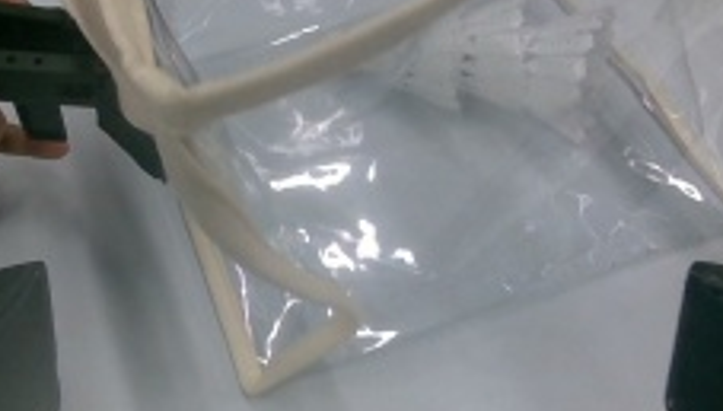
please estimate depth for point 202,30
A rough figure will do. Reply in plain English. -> Measured from the camera, point 202,30 is 413mm away.
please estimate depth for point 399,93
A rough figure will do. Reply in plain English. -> Measured from the camera, point 399,93 is 382mm away.
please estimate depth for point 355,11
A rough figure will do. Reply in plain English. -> Measured from the camera, point 355,11 is 420mm away.
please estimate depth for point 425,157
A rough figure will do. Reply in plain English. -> Measured from the camera, point 425,157 is 358mm away.
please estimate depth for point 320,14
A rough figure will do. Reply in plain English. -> Measured from the camera, point 320,14 is 418mm away.
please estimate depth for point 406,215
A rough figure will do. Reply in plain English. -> Measured from the camera, point 406,215 is 339mm away.
